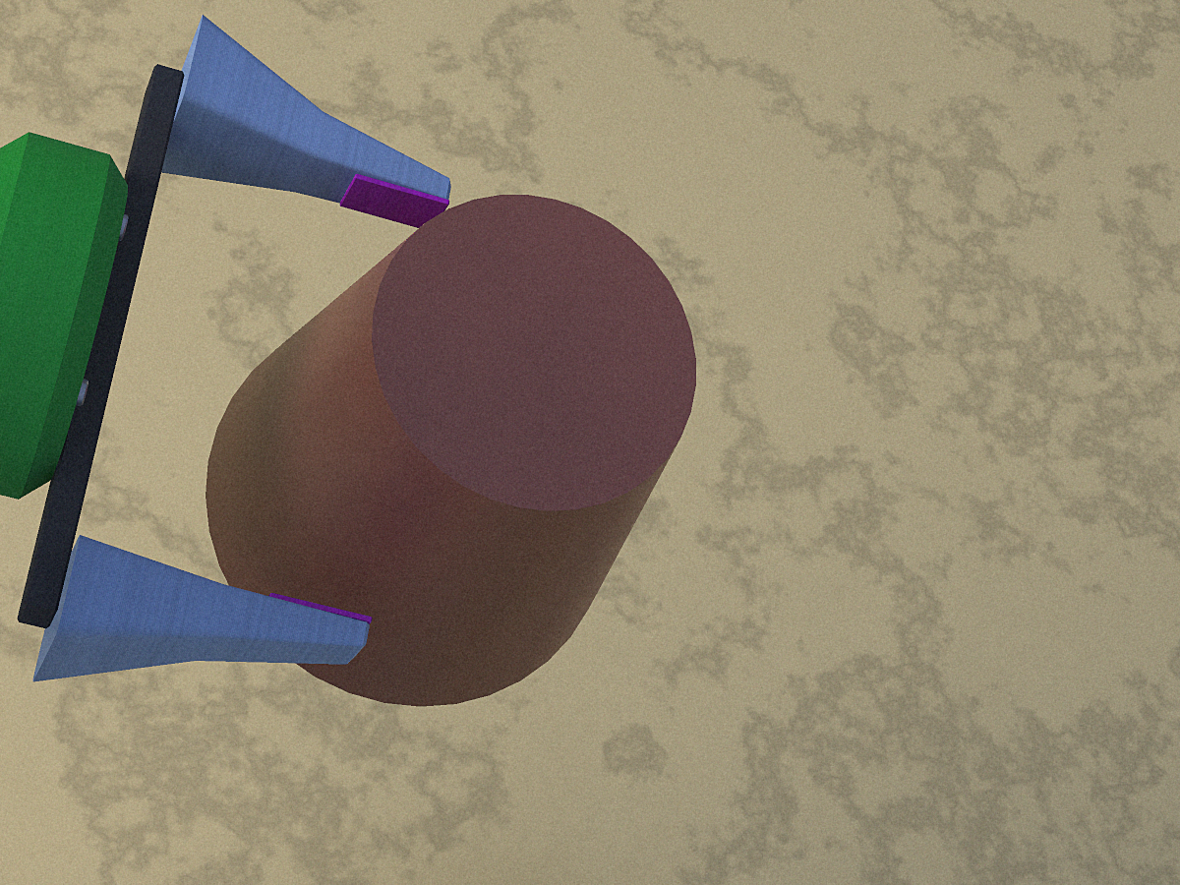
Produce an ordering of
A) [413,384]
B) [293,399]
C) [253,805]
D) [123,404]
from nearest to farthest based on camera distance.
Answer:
1. [413,384]
2. [293,399]
3. [253,805]
4. [123,404]

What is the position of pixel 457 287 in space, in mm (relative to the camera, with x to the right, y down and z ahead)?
(-24, -28, 461)

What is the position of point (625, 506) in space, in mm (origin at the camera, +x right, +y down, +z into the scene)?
(6, 12, 467)

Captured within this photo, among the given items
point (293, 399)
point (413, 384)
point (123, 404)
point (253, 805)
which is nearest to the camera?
point (413, 384)

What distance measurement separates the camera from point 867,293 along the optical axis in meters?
0.952

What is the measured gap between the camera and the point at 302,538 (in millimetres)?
491

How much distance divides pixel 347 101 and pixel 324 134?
430 mm

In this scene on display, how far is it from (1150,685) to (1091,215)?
0.202m

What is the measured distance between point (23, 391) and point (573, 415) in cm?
9.7

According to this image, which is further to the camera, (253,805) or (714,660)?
(714,660)

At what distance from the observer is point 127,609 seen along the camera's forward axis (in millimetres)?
453

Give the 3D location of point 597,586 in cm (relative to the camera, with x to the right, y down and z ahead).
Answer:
(0.1, 2.9, 51.6)

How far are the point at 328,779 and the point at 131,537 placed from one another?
10.0 centimetres

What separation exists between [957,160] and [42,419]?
23.74 inches

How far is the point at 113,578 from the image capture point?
0.453 metres

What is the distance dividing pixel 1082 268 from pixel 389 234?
0.273 m

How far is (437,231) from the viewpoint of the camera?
1.522ft

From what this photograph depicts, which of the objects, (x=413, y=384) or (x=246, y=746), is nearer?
(x=413, y=384)

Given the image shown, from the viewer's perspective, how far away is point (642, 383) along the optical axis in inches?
18.37

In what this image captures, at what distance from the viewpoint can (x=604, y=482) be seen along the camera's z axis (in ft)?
1.501

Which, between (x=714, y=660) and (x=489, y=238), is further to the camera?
(x=714, y=660)

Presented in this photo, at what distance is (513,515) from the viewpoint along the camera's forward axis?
453 mm

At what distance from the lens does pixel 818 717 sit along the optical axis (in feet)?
2.805
